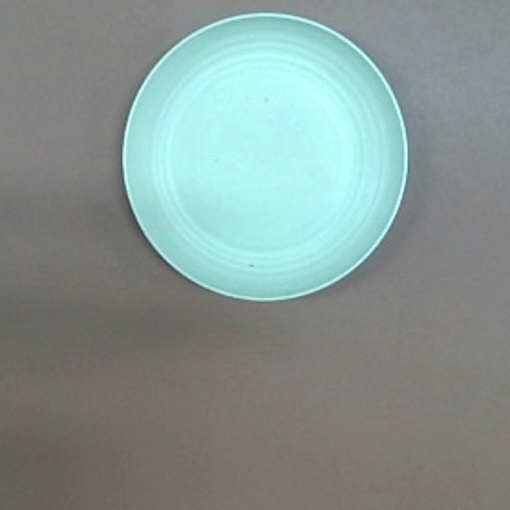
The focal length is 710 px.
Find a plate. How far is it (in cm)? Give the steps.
Position in the image: (267, 143)
Edges: (164, 257), (365, 57)
Size in the image = √((365 - 164)² + (257 - 57)²) = 284 px
Physical size ≈ 22.9 cm
Depth = focal length · physical size / size in the image = 710 · 22.9 / 284 = 57.2 cm
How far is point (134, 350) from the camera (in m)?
0.62
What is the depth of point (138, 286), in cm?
60.9
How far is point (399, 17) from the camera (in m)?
0.57
